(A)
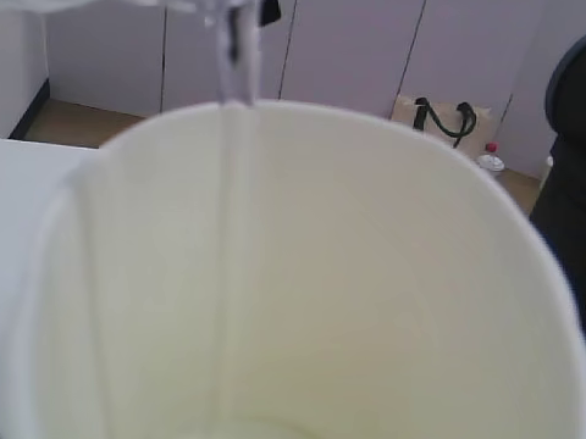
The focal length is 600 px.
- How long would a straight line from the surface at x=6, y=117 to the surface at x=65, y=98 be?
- The 3D distance between the surface at x=6, y=117 and the surface at x=65, y=98 comes to 0.45 m.
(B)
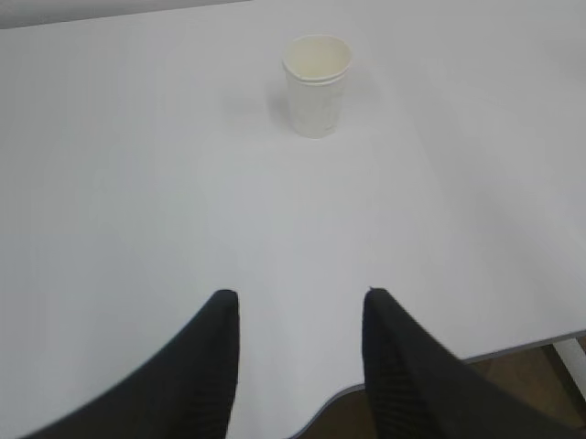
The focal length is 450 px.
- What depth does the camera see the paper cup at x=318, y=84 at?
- In camera coordinates, the paper cup at x=318, y=84 has a depth of 0.44 m.
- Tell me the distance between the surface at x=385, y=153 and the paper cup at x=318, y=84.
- The distance of the surface at x=385, y=153 from the paper cup at x=318, y=84 is about 0.11 m.
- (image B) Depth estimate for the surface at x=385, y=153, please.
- The z-distance from the camera to the surface at x=385, y=153 is 0.49 m.
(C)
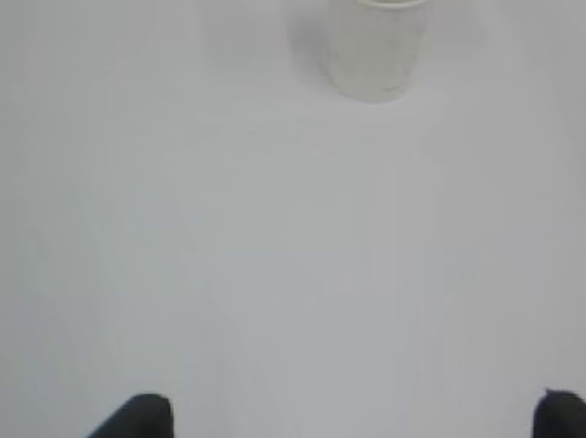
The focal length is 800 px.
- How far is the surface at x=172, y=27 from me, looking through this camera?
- Relative to the camera, the surface at x=172, y=27 sits at a depth of 0.54 m.
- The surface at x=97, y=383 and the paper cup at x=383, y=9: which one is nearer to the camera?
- Of the two, the surface at x=97, y=383 and the paper cup at x=383, y=9, the one nearest the camera is the surface at x=97, y=383.
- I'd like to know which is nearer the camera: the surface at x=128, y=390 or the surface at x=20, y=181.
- Comparing the surface at x=128, y=390 with the surface at x=20, y=181, the nearer to the camera is the surface at x=128, y=390.
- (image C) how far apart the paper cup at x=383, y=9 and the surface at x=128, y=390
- The segment joining the paper cup at x=383, y=9 and the surface at x=128, y=390 has a length of 0.24 m.
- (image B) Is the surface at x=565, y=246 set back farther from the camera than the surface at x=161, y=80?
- nope
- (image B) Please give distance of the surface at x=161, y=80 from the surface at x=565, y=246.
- The surface at x=161, y=80 and the surface at x=565, y=246 sit about 0.49 m from each other.
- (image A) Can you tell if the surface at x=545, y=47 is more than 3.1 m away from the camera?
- nope
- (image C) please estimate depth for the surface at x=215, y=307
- As far as I can tell, the surface at x=215, y=307 is 0.41 m from the camera.
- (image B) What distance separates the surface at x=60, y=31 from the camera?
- The distance between the camera and the surface at x=60, y=31 comes out to 0.63 m.
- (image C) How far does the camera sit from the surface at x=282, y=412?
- As far as I can tell, the surface at x=282, y=412 is 0.38 m from the camera.
